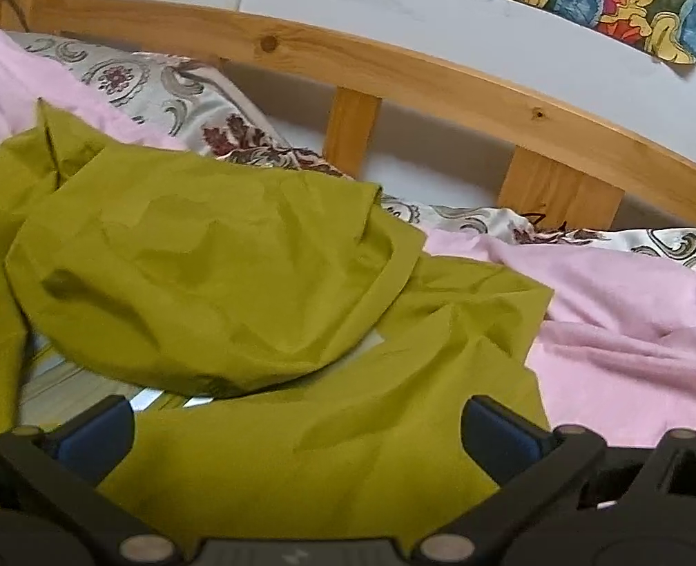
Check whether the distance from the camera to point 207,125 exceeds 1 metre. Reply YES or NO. NO.
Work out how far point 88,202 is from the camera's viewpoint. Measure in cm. 29.4 centimetres.
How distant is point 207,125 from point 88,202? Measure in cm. 20.8 centimetres.
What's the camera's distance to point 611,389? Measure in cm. 21.6 centimetres.
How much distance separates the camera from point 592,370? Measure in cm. 22.8 centimetres.
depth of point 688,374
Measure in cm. 20.4 centimetres.
